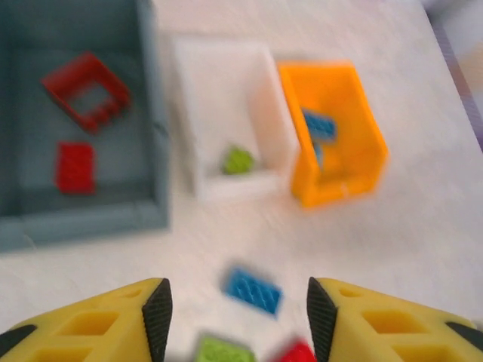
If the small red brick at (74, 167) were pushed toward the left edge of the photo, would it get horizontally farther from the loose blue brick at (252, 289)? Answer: Yes
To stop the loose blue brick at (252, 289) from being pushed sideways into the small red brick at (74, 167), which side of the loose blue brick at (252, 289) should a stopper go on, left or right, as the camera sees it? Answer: Left
